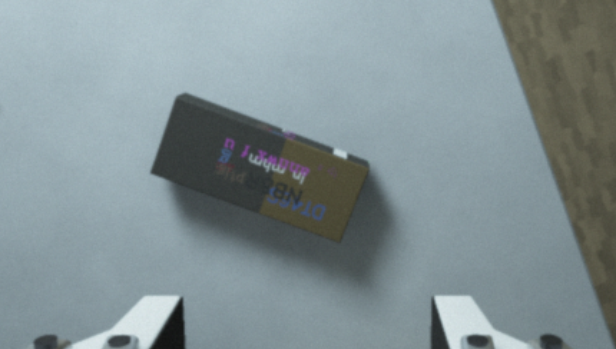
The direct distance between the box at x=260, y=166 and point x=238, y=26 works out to 8.8 cm.
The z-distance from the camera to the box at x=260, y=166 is 37.5 cm.
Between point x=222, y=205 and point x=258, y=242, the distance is 3.4 cm.
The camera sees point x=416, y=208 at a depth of 39.9 cm.
